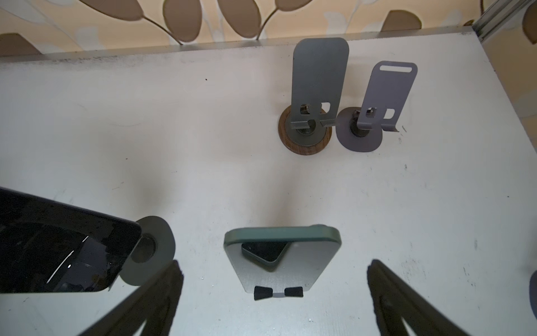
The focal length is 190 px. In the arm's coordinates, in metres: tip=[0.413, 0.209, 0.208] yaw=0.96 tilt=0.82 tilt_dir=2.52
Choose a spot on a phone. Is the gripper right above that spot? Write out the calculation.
Phone: pixel (281, 234)
Spot straight below the gripper: (271, 251)
Error right in the picture ≈ 0.005 m
Error up in the picture ≈ 0.017 m
Picture right, in the arm's axes = (cos(yaw), sin(yaw)) = (cos(0.96), sin(0.96)) = (0.574, 0.819)
Picture up, in the arm's axes = (-sin(yaw), cos(yaw)) = (-0.819, 0.574)
Move = error right × picture right + error up × picture up = 0.005 × (0.574, 0.819) + 0.017 × (-0.819, 0.574) = (-0.011, 0.014) m
Goal = tip + move = (0.413, 0.209) + (-0.011, 0.014) = (0.402, 0.223) m
Distance to move = √((-0.011)² + 0.014²) = 0.018 m
Lined up (within 0.02 m)? 0.018 < 0.02, so yes
